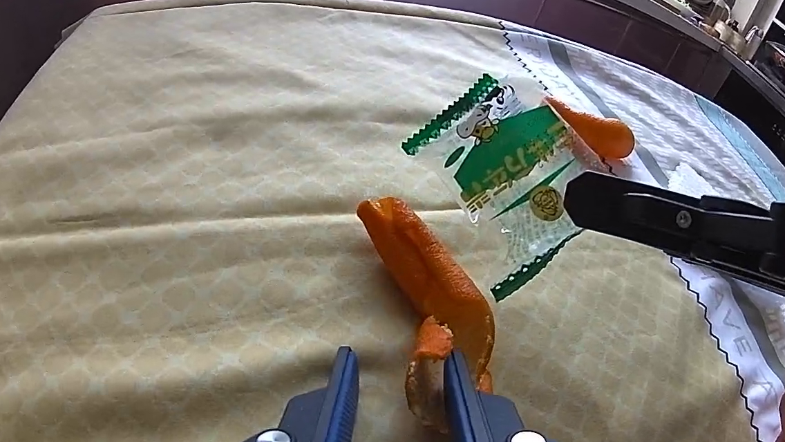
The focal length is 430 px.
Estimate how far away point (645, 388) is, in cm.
14.9
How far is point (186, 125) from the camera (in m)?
0.176
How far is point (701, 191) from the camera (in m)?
0.289
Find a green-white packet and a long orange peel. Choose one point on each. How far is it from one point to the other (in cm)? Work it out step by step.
Green-white packet: pixel (501, 150), depth ≈ 13.8 cm
Long orange peel: pixel (439, 290), depth ≈ 13.3 cm
Difference in the image plane ≈ 5.1 cm
Depth difference = 13.8 - 13.3 = 0.5 cm
Total distance = sqrt(difference in the image plane^2 + depth difference^2) = sqrt(5.1^2 + 0.5^2) = 5.1 cm
